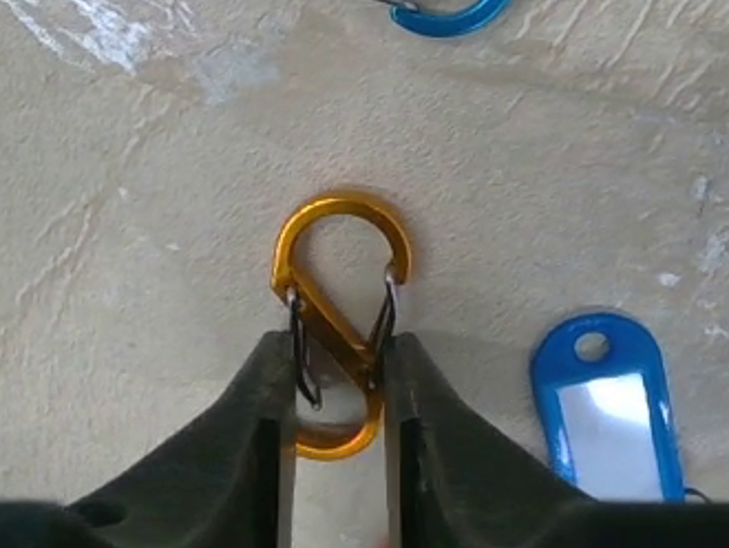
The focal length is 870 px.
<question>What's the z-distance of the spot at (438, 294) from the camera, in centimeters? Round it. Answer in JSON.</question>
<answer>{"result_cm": 15}</answer>
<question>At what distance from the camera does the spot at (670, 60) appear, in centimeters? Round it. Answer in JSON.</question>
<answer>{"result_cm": 13}</answer>
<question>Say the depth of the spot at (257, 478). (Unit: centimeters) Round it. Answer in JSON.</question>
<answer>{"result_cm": 9}</answer>
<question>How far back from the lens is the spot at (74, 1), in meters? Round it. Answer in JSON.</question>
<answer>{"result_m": 0.13}</answer>
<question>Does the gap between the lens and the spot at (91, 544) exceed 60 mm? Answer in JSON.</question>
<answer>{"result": false}</answer>
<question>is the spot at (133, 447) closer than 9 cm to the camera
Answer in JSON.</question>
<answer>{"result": false}</answer>
